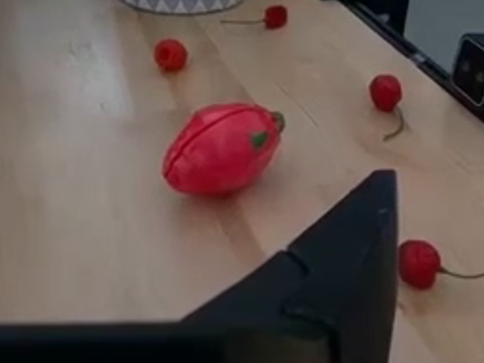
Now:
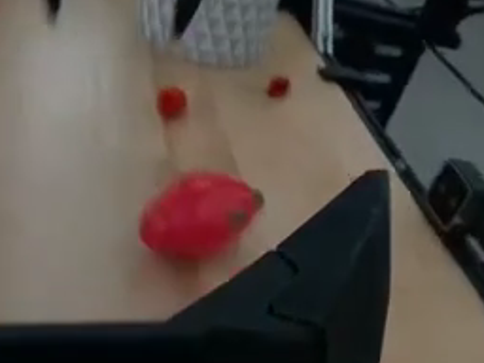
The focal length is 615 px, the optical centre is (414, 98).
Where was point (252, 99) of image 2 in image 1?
[251, 34]
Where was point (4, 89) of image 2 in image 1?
out of view
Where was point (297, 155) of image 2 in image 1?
[311, 75]
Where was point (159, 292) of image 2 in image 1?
[204, 232]
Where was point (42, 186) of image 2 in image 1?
[59, 164]
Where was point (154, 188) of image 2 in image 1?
[172, 139]
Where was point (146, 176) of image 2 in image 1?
[162, 130]
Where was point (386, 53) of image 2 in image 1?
out of view
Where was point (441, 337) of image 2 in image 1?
out of view
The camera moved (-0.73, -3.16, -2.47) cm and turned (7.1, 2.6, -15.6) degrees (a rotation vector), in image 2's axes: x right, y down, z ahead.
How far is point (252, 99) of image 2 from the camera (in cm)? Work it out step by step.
Same point in image 1: (251, 34)
Lens distortion: small
Without the rotation = (251, 34) rotated by (-7.1, -2.6, 15.6) degrees = (236, 64)
Shift in y = 64 − 99 = -35 px
Pixels from centre = 64 − 98 = -34 px
Depth = (focal length × move down − pixels from centre × move ahead) ÷ shift = (615 × (-3.16) − (-34) × (-2.47)) ÷ (-35) = (-1943.4 − 83.98) ÷ (-35) = -2027.38 ÷ (-35) = 57.9 cm
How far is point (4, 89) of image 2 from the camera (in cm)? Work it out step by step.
Same point in image 1: out of view, so can't triangulate
Estimated depth ≈ 43.6 cm
